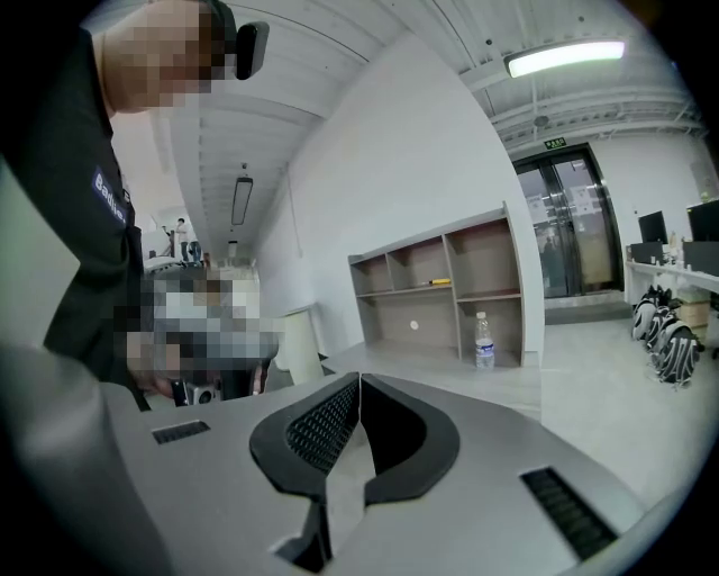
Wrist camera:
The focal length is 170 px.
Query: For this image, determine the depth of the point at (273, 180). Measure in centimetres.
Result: It's about 200.5 centimetres away.
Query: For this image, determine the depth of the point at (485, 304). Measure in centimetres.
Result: It's about 63.0 centimetres away.
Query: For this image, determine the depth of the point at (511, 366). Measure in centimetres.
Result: It's about 46.6 centimetres away.
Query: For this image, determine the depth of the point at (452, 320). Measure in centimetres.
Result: It's about 75.9 centimetres away.
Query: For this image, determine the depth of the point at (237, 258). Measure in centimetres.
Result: It's about 341.9 centimetres away.
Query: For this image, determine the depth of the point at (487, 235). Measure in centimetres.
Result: It's about 57.8 centimetres away.
